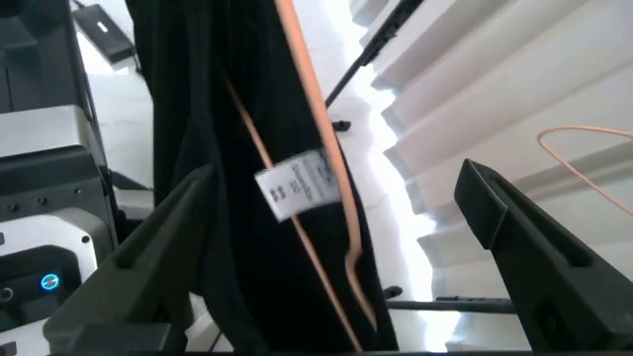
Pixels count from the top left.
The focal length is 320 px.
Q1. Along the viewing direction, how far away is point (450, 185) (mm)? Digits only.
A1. 1154

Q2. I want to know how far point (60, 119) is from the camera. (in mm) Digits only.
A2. 342

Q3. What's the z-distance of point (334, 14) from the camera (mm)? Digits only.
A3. 1486

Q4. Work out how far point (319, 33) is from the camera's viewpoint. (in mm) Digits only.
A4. 1431

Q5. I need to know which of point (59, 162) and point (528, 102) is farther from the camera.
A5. point (528, 102)

